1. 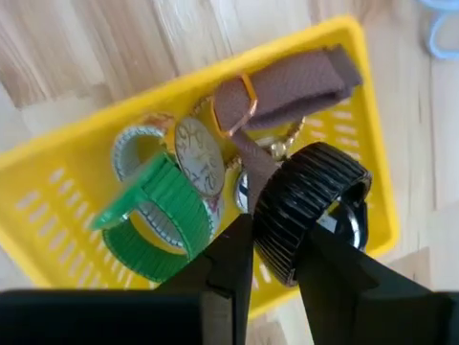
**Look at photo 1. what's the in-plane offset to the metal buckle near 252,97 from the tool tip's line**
Left 0.3 in, up 1.7 in

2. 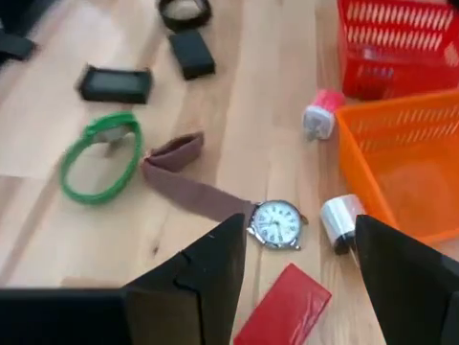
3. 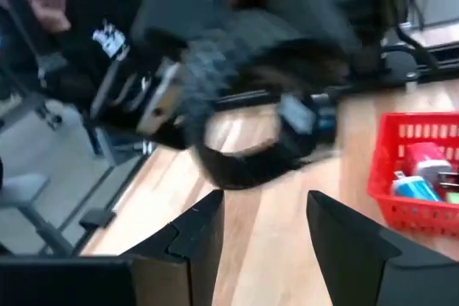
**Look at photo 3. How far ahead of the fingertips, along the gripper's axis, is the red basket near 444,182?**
Around 4.8 in

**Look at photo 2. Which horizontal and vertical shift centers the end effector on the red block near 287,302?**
Left 0.0 in, down 3.6 in

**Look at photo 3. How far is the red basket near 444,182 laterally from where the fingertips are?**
Right 6.6 in

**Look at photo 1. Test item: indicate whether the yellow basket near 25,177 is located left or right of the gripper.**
Left

